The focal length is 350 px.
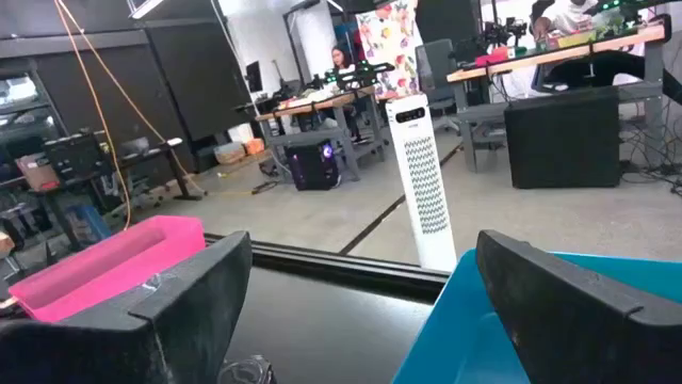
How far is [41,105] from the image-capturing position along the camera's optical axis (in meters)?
4.00

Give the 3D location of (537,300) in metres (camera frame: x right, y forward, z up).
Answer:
(0.046, 0.080, -0.025)

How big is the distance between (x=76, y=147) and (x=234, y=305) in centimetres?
412.2

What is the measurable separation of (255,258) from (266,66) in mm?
4983

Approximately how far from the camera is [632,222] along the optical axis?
1757 millimetres

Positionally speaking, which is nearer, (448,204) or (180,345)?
(180,345)

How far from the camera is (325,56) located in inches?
195.79

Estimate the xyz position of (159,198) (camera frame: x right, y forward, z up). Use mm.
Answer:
(-2417, 4658, -109)

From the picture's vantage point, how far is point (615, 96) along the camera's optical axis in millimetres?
1926

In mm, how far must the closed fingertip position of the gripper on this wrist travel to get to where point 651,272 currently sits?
250

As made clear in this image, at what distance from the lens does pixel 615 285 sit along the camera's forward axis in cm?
7.0

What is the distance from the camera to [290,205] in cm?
341.3

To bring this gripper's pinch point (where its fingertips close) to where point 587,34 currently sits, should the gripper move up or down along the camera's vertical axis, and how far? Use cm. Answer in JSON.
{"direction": "up", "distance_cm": 94.3}

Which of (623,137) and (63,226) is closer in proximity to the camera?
(623,137)

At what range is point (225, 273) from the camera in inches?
3.42

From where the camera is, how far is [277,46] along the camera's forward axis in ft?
16.83

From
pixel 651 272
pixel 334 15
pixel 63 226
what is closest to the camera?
pixel 651 272

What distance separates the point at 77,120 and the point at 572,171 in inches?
202.45

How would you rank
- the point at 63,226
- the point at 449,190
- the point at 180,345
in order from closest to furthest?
the point at 180,345 < the point at 449,190 < the point at 63,226

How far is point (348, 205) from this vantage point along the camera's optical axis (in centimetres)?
299.8

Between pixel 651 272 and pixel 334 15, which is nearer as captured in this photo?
pixel 651 272

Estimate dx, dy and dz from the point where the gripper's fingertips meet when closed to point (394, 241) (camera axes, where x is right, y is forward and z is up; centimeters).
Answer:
(34.3, 209.9, -30.3)

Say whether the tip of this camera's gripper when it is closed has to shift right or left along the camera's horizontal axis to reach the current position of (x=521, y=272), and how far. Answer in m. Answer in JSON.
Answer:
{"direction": "right", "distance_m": 0.034}

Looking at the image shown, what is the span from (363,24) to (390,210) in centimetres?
348.8

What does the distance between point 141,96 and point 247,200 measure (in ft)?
7.50

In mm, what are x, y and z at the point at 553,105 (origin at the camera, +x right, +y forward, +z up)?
(1301, 2088, 519)

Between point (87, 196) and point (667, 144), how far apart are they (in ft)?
16.38
